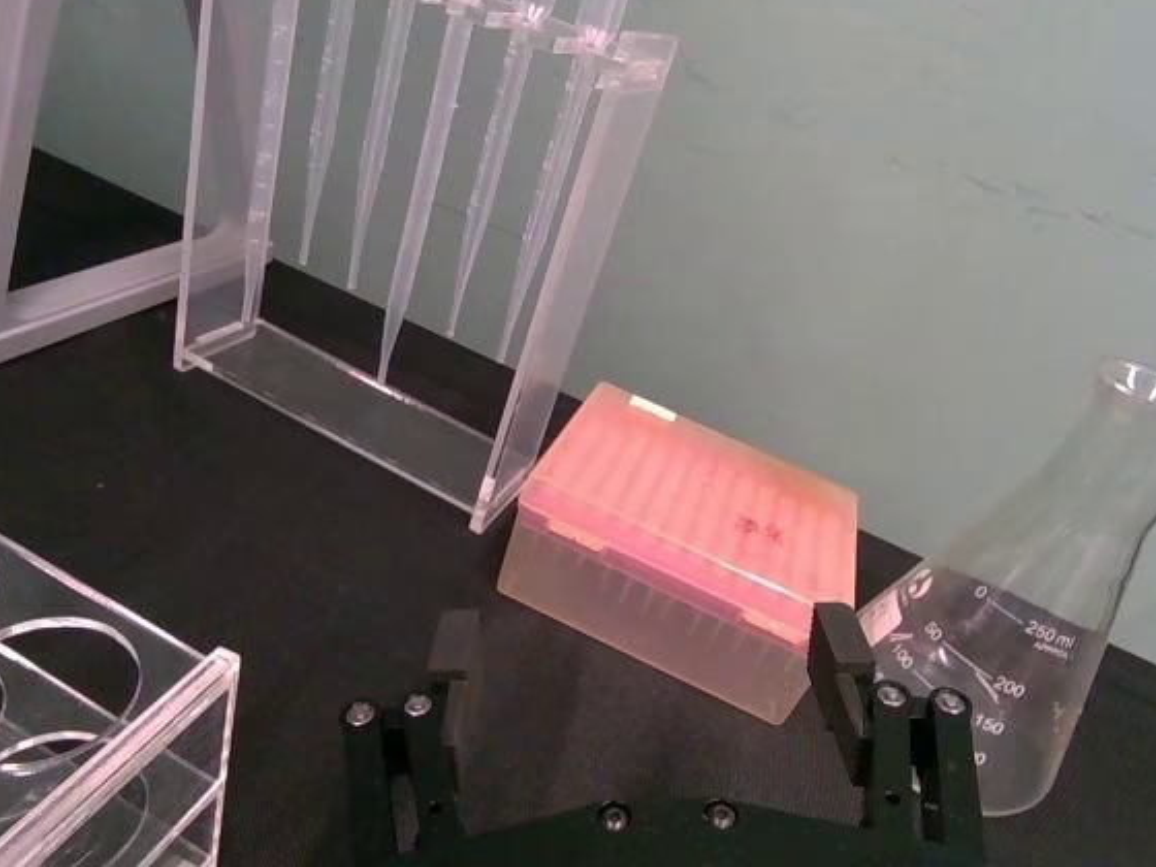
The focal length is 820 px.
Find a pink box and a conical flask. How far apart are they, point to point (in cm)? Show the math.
Pink box: pixel (690, 548), depth: about 26.0 cm
Conical flask: pixel (1002, 618), depth: about 24.2 cm
Offset across the image: about 9.3 cm
Depth offset = 26.0 - 24.2 = 1.8 cm
Total distance = sqrt(offset across the image^2 + depth offset^2) = sqrt(9.3^2 + 1.8^2) = 9.5 cm
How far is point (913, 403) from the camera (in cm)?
67.4
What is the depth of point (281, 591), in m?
0.268
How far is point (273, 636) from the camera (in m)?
0.253
